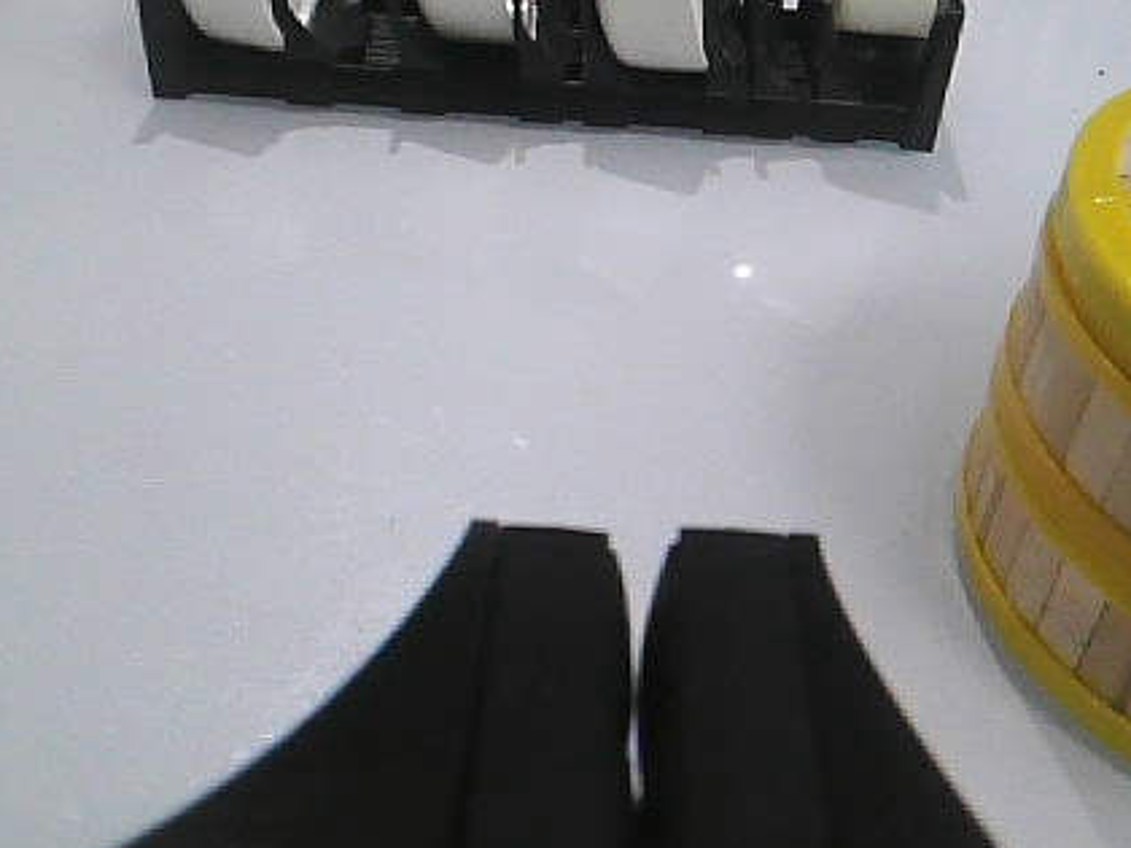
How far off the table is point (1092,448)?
It's 9.4 centimetres up.
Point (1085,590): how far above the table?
It's 5.1 centimetres up.
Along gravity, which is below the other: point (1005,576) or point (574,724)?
Point (1005,576) is lower.
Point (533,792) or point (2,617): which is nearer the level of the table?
It's point (2,617).
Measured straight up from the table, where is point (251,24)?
Its height is 4.3 centimetres.
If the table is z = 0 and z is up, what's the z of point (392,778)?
It's 28.1 centimetres up.
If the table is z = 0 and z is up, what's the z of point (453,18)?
Its height is 4.7 centimetres.
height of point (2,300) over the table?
Its height is 0.0 centimetres.
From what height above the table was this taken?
It's 35.2 centimetres up.
